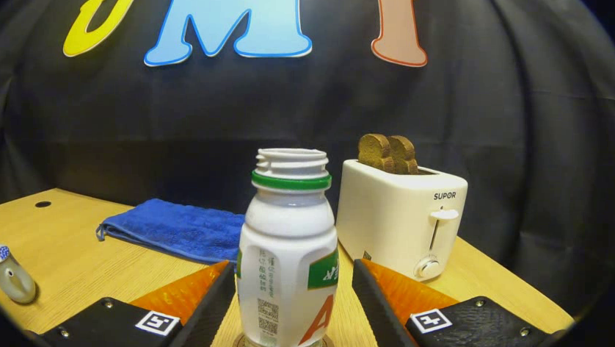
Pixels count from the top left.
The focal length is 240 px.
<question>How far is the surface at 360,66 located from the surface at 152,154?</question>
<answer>0.473 m</answer>
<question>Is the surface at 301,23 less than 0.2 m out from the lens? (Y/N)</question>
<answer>N</answer>
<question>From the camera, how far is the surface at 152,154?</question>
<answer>0.409 m</answer>
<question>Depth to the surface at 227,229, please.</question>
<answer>0.377 m</answer>
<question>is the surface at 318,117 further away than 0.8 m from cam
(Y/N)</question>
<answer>N</answer>
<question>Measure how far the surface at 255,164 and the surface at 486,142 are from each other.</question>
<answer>0.548 m</answer>
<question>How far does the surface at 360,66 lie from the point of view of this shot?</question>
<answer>0.408 m</answer>
